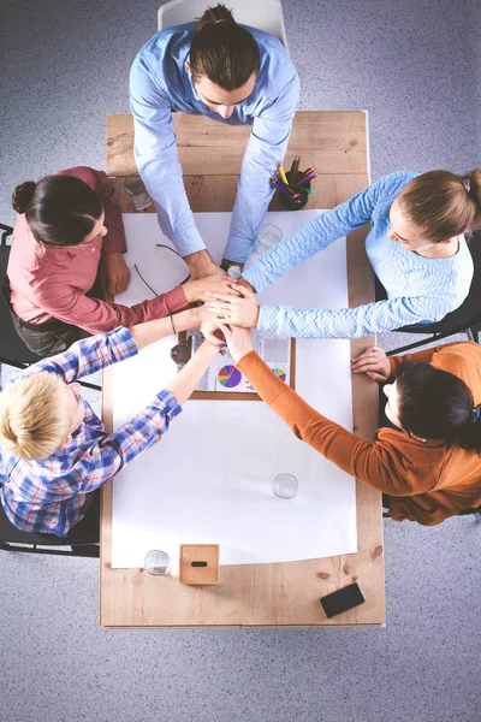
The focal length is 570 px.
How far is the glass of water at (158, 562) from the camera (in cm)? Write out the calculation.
Endpoints: (156, 549), (156, 576)
Physical size ≈ 7.7 cm
Apparent size = 576 - 549 = 27 px
Depth = focal length · physical size / apparent size = 570 · 7.7 / 27 = 162.6 cm
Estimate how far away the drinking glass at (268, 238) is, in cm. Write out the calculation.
Endpoints: (255, 247), (280, 228)
Physical size ≈ 10.2 cm
Apparent size = √((280 - 255)² + (247 - 228)²) = 31 px
Depth = focal length · physical size / apparent size = 570 · 10.2 / 31 = 187.5 cm
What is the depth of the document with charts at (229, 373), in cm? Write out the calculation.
Endpoints: (190, 354), (295, 356)
Physical size ≈ 32.4 cm
Apparent size = √((295 - 190)² + (356 - 354)²) = 105 px
Depth = focal length · physical size / apparent size = 570 · 32.4 / 105 = 175.9 cm
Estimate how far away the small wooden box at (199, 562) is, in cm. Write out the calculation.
Endpoints: (199, 544), (199, 586)
Physical size ≈ 11.7 cm
Apparent size = 586 - 544 = 42 px
Depth = focal length · physical size / apparent size = 570 · 11.7 / 42 = 158.8 cm
